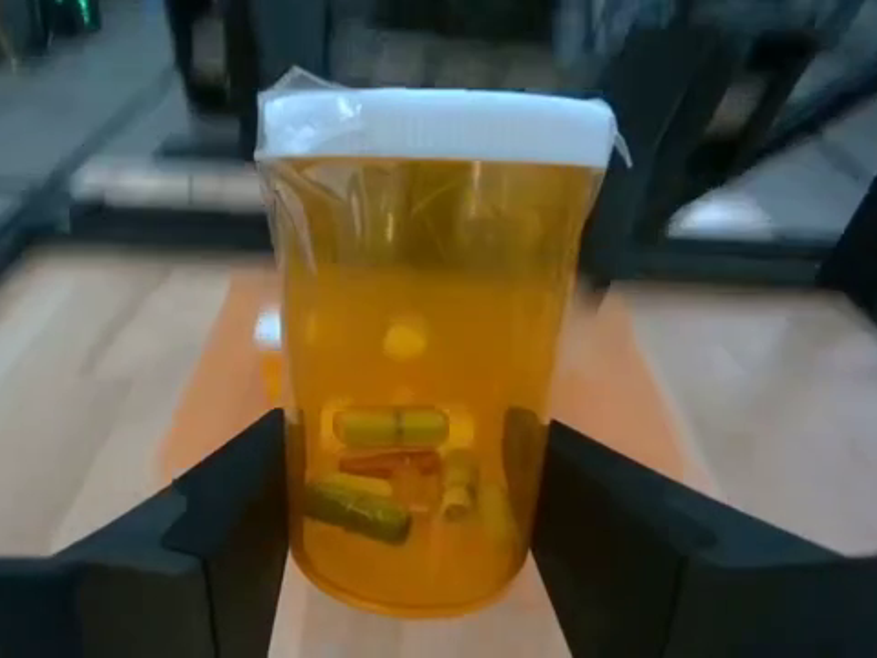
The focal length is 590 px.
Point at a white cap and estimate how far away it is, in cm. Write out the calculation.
Location: (450, 125)
Endpoints: (263, 121), (617, 131)
Size in pixels = sqrt((617 - 263)^2 + (131 - 121)^2) = 354 px
Physical size: about 4.2 cm
Distance = focal length * physical size / size in pixels = 590 * 4.2 / 354 = 7.0 cm
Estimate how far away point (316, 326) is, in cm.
7.7
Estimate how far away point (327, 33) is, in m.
0.16
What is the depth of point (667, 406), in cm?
39.5
